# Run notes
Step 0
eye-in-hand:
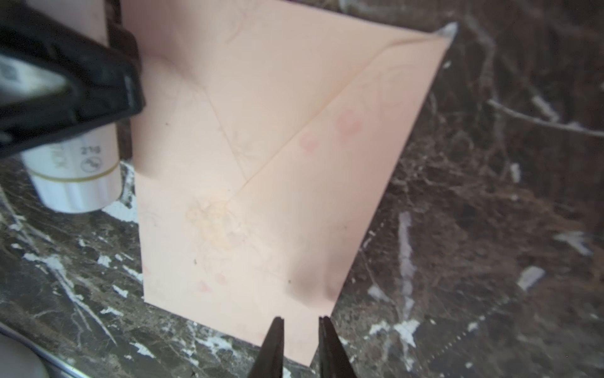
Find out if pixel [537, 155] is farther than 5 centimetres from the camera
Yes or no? yes
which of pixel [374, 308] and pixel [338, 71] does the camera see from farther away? pixel [374, 308]
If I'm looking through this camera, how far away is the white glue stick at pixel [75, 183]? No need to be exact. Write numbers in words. seven centimetres
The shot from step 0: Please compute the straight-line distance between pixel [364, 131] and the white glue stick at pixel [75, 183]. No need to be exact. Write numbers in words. ten centimetres
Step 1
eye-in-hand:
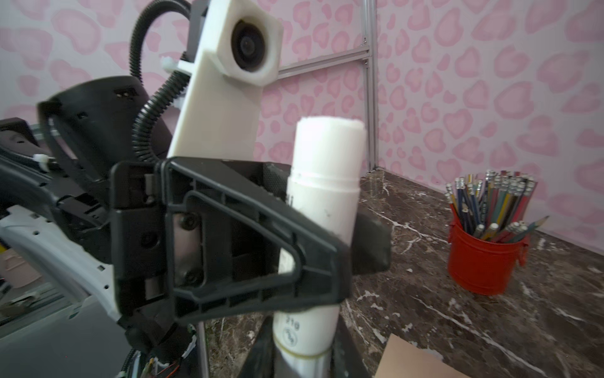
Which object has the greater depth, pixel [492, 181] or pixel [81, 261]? pixel [492, 181]
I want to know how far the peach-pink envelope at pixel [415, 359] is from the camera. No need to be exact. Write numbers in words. thirty-two centimetres
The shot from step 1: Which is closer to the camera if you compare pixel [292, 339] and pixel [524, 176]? pixel [292, 339]
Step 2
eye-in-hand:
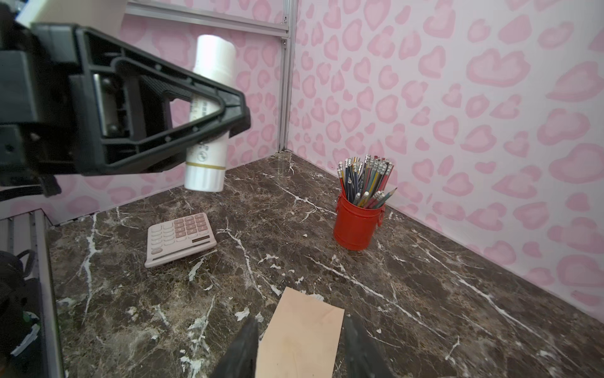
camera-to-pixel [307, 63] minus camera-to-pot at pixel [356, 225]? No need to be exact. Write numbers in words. twenty-nine centimetres
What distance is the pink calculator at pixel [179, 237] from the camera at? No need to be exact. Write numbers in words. forty-four centimetres
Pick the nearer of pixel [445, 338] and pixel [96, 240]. pixel [445, 338]
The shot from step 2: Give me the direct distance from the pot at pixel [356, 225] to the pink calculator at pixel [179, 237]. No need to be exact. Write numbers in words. thirty-seven centimetres
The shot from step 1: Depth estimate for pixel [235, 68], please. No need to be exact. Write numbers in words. ten centimetres
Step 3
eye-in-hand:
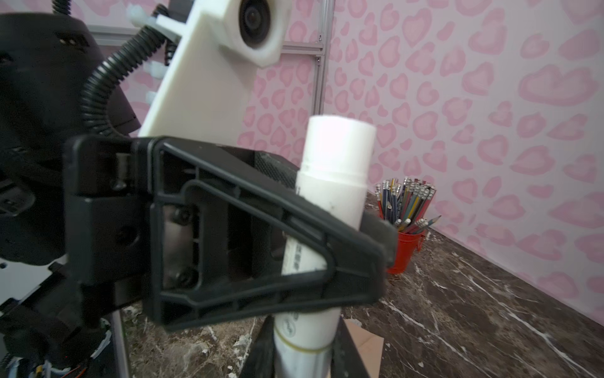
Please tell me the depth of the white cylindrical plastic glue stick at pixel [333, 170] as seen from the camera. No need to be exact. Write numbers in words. seven centimetres
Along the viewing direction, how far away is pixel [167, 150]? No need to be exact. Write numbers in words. seven centimetres
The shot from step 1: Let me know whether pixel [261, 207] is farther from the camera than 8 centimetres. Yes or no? no
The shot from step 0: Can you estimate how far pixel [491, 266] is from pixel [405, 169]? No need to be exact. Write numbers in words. five centimetres
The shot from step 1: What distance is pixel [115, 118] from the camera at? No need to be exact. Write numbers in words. fourteen centimetres
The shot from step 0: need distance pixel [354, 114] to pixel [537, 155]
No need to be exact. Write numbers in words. six centimetres
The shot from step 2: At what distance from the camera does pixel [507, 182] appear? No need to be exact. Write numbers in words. forty-eight centimetres
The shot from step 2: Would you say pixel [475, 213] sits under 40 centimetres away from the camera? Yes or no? no
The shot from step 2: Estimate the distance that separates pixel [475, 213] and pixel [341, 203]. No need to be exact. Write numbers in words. thirty-six centimetres
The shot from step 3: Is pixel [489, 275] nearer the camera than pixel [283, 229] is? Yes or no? no
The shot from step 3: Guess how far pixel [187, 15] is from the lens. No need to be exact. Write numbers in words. nine centimetres
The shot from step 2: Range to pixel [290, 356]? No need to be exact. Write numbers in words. thirty-one centimetres
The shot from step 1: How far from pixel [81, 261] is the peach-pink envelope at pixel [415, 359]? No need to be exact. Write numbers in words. fifty centimetres
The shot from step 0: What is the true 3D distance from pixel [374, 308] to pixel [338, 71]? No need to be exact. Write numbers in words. ten centimetres
